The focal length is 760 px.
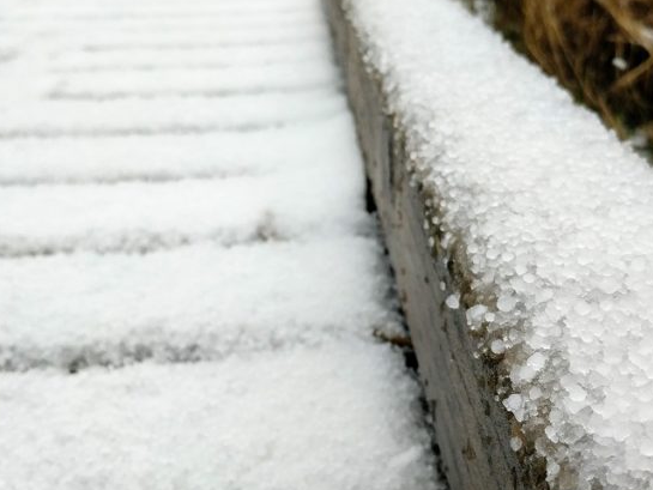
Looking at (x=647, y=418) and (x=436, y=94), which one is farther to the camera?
(x=436, y=94)

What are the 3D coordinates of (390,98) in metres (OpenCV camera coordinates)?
(0.08, -0.18, 0.92)

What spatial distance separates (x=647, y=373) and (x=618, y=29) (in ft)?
8.48

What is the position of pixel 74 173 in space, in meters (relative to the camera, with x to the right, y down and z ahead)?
(-0.42, -0.12, 1.27)

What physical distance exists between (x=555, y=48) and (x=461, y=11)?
117 centimetres

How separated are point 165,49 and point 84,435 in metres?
1.45

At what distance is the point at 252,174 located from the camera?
1.27m

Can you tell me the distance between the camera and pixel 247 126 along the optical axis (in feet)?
4.84

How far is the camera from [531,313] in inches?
17.8

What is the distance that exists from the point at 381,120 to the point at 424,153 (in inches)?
10.2

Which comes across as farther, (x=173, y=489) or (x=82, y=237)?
(x=82, y=237)

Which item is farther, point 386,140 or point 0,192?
point 0,192

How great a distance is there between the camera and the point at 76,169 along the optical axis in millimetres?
1279

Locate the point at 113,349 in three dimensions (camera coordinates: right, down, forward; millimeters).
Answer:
(-235, 115, 841)

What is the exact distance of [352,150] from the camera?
136cm

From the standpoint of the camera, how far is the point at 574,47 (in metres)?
2.73

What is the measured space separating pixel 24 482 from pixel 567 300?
0.49m

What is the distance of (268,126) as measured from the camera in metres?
1.48

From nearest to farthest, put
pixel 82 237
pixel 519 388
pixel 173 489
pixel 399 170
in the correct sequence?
1. pixel 519 388
2. pixel 173 489
3. pixel 399 170
4. pixel 82 237

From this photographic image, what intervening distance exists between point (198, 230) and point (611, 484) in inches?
32.6

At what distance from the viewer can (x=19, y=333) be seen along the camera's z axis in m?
0.86

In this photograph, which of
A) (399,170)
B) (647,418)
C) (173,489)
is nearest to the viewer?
(647,418)

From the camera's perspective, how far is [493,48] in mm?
1060
